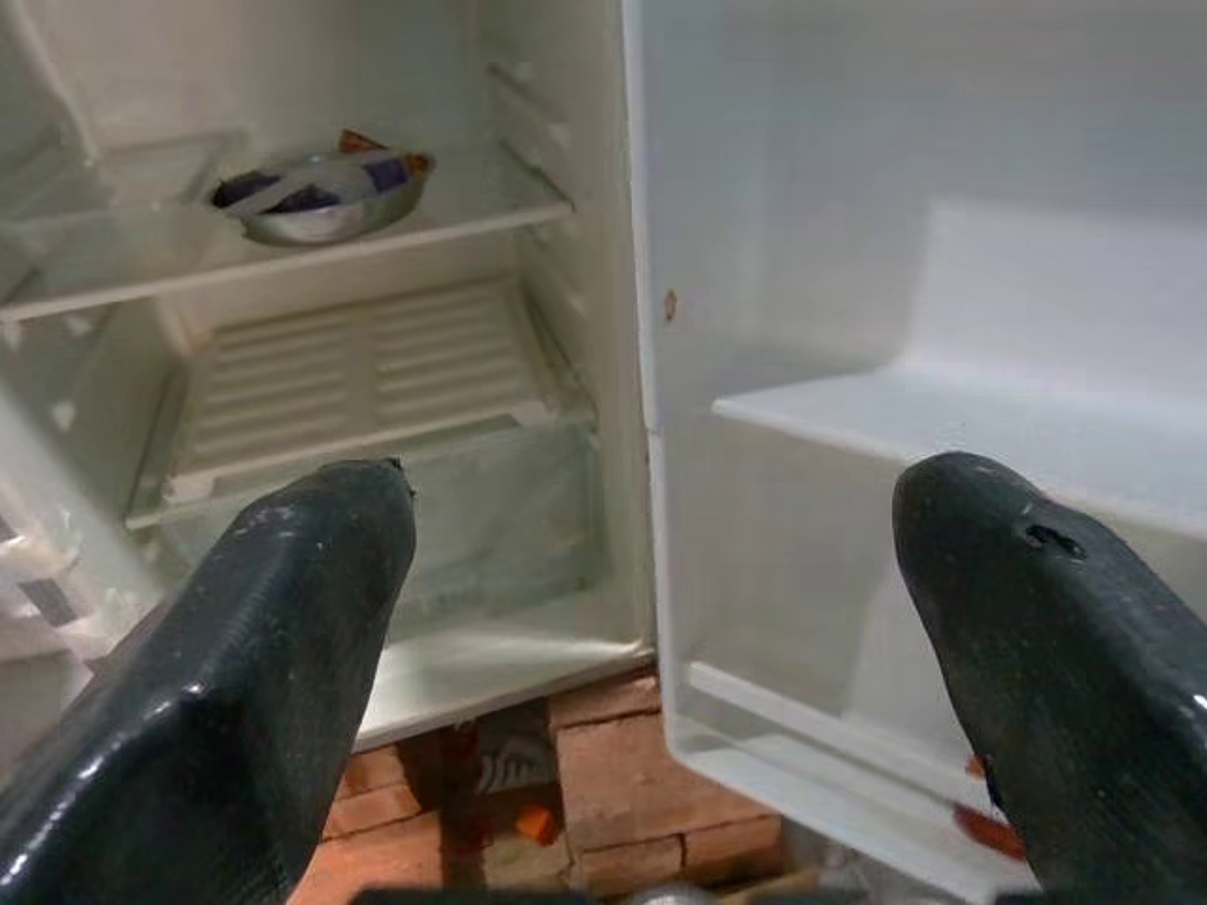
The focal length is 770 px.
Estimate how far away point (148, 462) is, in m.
0.642
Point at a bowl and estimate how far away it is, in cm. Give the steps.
Pixel: (325, 225)
Edge pixels: (258, 240), (422, 185)
Apparent span = sqrt((422 - 258)^2 + (240 - 185)^2) = 173 px
True span: about 12.4 cm
Depth = focal length * true span / apparent span = 770 * 12.4 / 173 = 55.2 cm
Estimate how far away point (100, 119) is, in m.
0.676
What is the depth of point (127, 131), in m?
0.688
